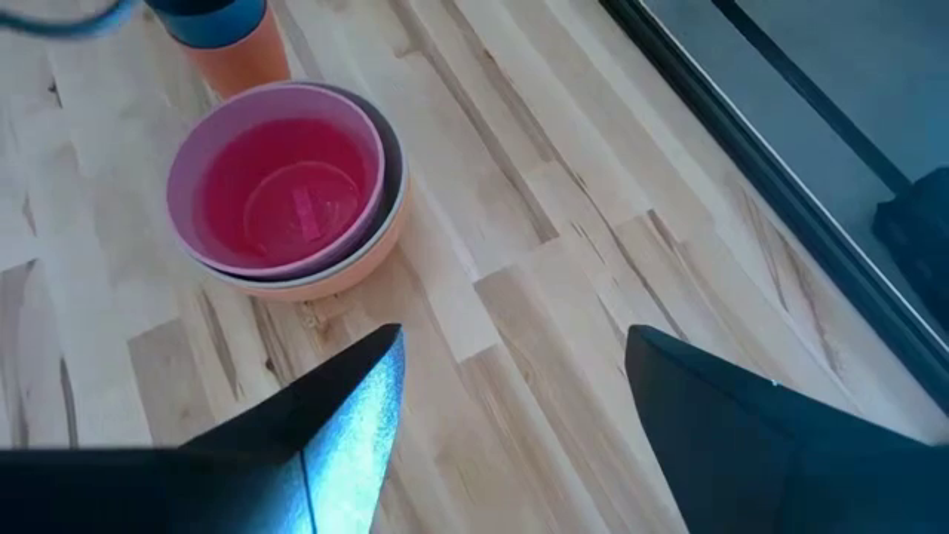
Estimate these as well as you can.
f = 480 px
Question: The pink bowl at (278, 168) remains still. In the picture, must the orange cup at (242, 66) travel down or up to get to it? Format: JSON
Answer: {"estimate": "down"}

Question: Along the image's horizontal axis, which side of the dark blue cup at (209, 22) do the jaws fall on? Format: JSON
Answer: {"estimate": "right"}

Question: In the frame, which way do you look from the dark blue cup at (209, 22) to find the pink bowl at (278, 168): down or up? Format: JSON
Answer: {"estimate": "down"}

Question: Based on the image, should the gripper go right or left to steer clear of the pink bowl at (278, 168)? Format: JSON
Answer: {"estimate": "right"}

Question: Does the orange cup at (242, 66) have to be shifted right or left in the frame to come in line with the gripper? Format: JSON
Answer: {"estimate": "right"}

